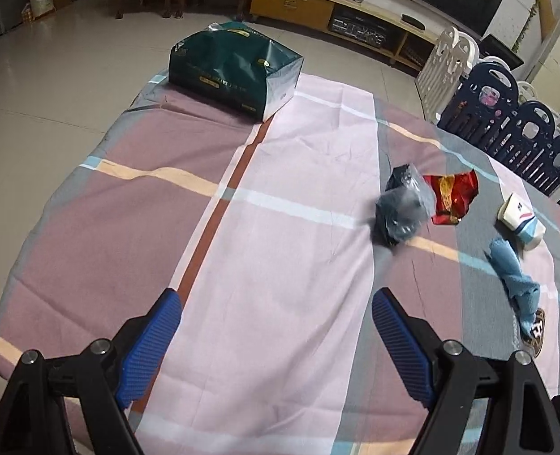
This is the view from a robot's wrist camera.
**Question:** Estimate how far from the lens the striped tablecloth near (x=268, y=244) is. A rough figure will do. Answer in a sentence.
**Answer:** The distance between the lens and the striped tablecloth near (x=268, y=244) is 0.23m.

**Question:** What's the camera-distance offset of the spot at (x=176, y=78) beyond the spot at (x=475, y=299)? A rough figure will do. Answer in a sentence.
**Answer:** Compared with the spot at (x=475, y=299), the spot at (x=176, y=78) is farther from the lens by 0.07m.

**Question:** Distance from camera: which is greater, the spot at (x=74, y=101) or the red snack wrapper near (x=450, y=195)? Answer in a sentence.
**Answer:** Of the spot at (x=74, y=101) and the red snack wrapper near (x=450, y=195), the more remote from the camera is the spot at (x=74, y=101).

**Question:** What distance separates the spot at (x=239, y=360) from the camera? A rough figure will do. Answer in a sentence.
**Answer:** Along the camera's viewing axis, the spot at (x=239, y=360) is 0.18m out.

**Question:** Which one is less deep in the scene, the spot at (x=300, y=418) or the spot at (x=150, y=257)? Answer in a sentence.
**Answer:** Weighing the spot at (x=300, y=418) against the spot at (x=150, y=257) for camera distance, the nearer is the spot at (x=300, y=418).

**Question:** distance from camera to the spot at (x=454, y=97)? A rough figure will do. Answer in a sentence.
**Answer:** The spot at (x=454, y=97) appears at a camera distance of 1.12m.

